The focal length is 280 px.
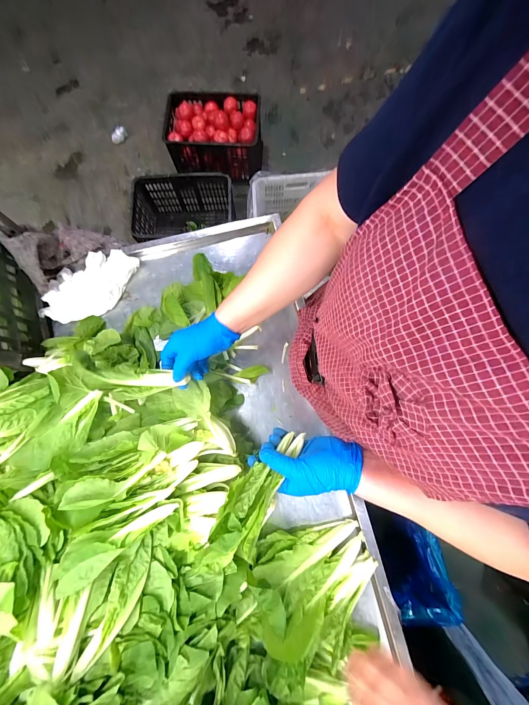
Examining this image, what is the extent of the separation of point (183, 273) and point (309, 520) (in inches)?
23.46

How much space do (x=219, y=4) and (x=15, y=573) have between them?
2865mm

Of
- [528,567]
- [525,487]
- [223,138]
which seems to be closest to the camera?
[525,487]

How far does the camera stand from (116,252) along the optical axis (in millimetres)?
610

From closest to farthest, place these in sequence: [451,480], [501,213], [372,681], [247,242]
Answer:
[501,213]
[451,480]
[372,681]
[247,242]

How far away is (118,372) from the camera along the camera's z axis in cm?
45.0

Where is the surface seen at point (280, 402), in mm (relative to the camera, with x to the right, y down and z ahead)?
(34, 105, 588)

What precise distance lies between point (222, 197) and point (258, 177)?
0.320m

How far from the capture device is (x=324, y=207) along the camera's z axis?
340mm

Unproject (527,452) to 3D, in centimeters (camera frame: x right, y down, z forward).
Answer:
(16.6, 6.3, 17.6)

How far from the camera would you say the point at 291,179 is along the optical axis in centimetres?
128.2

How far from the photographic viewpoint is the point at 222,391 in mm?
591

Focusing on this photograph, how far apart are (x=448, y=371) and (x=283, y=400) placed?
1.359 ft

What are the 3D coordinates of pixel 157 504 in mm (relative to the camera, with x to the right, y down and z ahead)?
(-166, 236, 433)

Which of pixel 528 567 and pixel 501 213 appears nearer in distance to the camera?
pixel 501 213

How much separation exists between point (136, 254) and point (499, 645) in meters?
1.806

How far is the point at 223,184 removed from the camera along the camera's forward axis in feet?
4.683

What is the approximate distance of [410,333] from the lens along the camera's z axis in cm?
20.9

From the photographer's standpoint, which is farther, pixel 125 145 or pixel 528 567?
pixel 125 145

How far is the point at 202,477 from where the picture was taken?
1.536 ft

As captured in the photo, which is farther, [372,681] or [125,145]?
[125,145]

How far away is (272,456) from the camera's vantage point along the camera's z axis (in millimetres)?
372

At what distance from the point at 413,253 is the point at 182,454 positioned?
0.441 meters
